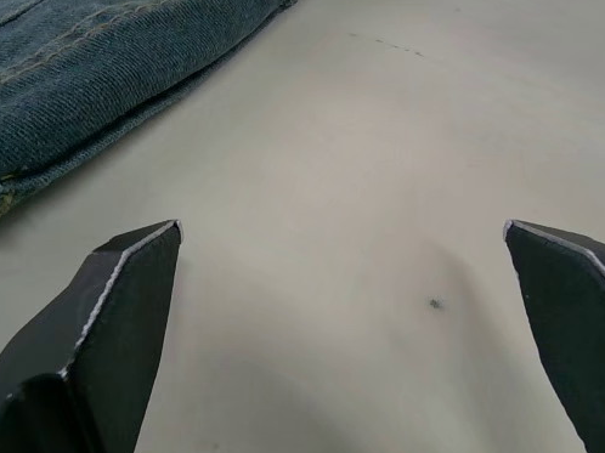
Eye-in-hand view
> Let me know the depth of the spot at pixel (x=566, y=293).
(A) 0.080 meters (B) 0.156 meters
(A) 0.080 meters
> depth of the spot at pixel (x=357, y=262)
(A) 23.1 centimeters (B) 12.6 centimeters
(B) 12.6 centimeters
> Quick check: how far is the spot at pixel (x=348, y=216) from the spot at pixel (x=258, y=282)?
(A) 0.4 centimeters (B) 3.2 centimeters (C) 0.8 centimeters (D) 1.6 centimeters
(B) 3.2 centimeters
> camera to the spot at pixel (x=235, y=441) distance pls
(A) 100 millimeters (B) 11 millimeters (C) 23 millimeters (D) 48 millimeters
(A) 100 millimeters
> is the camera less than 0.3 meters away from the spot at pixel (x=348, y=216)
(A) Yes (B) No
(A) Yes
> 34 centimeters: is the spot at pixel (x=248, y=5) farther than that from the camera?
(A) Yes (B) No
(B) No
